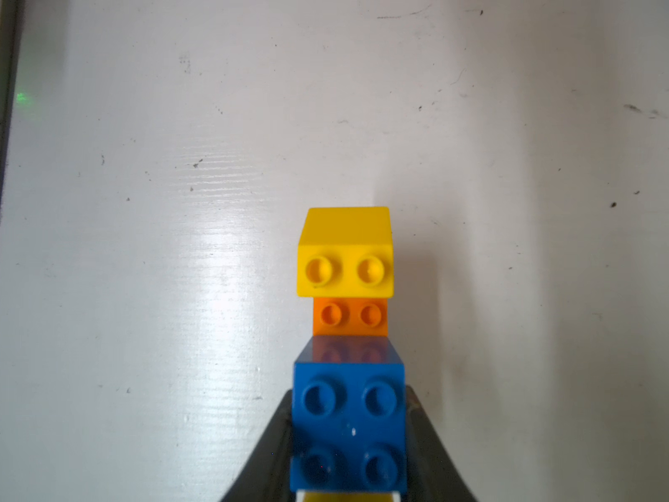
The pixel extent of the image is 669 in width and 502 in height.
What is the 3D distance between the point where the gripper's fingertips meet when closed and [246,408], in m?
0.103

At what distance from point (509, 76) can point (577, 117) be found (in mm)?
49

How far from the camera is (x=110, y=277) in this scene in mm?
184

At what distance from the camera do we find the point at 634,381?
0.163 meters

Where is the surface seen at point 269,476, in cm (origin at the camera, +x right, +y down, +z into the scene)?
(-1.5, 4.8, 6.4)

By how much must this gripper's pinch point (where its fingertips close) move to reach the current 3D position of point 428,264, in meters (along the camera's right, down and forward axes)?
(0.057, -0.042, 0.079)

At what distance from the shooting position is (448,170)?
0.179m

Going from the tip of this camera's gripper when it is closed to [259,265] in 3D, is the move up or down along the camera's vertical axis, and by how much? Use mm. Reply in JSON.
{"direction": "up", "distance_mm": 41}

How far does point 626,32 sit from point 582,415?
9.07 inches

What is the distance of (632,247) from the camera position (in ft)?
0.556

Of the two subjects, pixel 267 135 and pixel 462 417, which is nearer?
pixel 462 417

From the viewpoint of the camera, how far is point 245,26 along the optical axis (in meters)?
0.194

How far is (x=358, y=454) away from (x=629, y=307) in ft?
0.635

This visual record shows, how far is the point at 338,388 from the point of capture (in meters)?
0.079

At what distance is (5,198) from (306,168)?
0.671ft

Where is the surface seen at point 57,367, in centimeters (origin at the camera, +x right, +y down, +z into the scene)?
(-17.4, 6.9, 18.1)

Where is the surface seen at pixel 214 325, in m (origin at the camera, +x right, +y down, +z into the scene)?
(-0.075, 0.043, 0.178)

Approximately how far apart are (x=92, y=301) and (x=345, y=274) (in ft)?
0.602

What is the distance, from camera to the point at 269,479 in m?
0.064

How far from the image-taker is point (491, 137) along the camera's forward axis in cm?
17.9

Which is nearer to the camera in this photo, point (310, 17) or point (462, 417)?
point (462, 417)

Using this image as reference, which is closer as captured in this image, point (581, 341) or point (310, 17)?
point (581, 341)

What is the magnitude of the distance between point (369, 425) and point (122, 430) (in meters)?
0.180

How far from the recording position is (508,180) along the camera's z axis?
0.578ft

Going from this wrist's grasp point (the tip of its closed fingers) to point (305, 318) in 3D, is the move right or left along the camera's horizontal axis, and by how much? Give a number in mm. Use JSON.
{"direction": "left", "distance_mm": 20}
